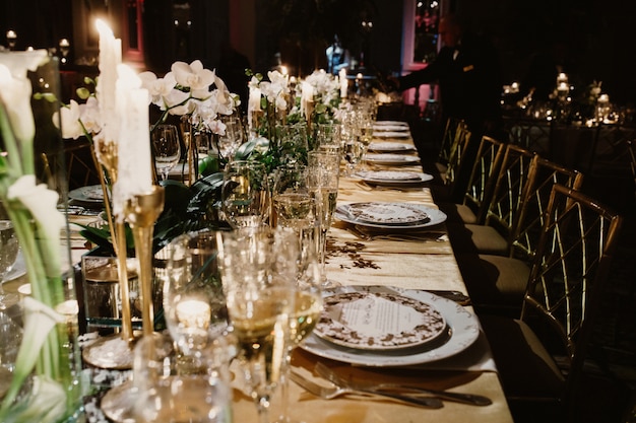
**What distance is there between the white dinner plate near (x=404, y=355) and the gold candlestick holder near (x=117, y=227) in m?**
0.48

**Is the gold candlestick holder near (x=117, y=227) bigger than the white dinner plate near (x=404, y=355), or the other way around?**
gold candlestick holder

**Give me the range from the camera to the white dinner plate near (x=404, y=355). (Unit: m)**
1.47

